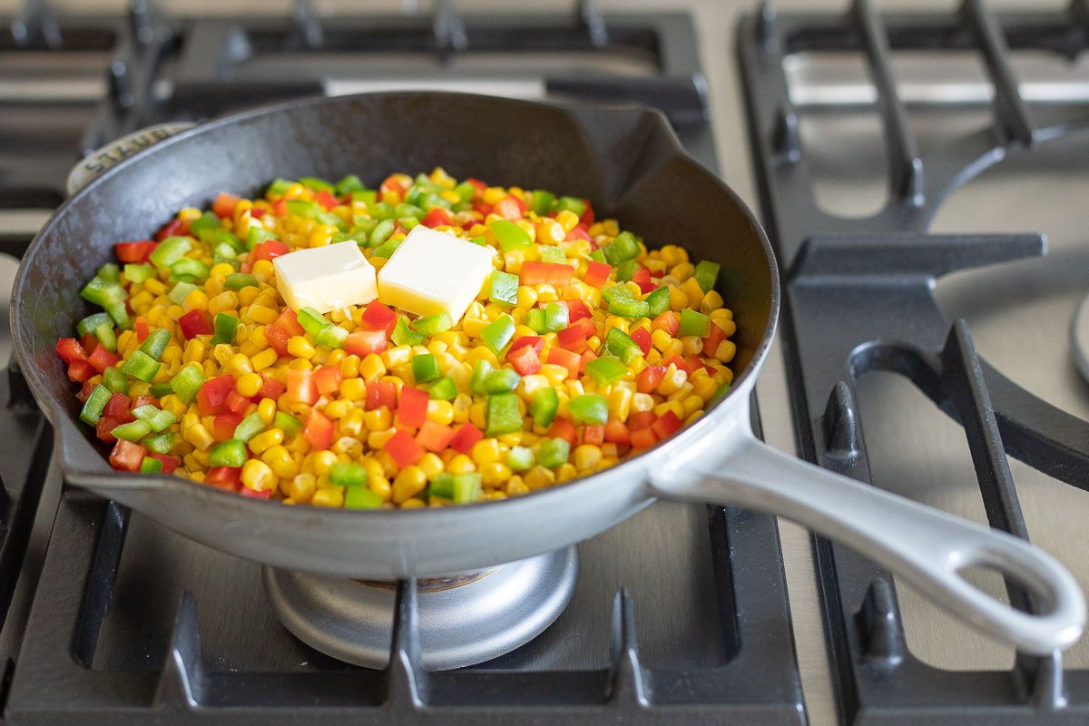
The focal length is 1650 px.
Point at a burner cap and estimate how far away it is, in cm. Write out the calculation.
Location: (441, 603)
Edges: (279, 618), (570, 599)
Size in the image = √((570 - 279)² + (618 - 599)²) = 292 px
Real size ≈ 9.9 cm
Distance = focal length · real size / size in the image = 1650 · 9.9 / 292 = 55.9 cm
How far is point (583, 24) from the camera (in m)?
0.816
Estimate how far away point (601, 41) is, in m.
0.820
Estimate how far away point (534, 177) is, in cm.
68.8
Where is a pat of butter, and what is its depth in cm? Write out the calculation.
Location: (435, 273)
Edges: (377, 283), (490, 263)
Size in the image = √((490 - 377)² + (283 - 263)²) = 115 px
Real size ≈ 4.0 cm
Distance = focal length · real size / size in the image = 1650 · 4.0 / 115 = 57.4 cm
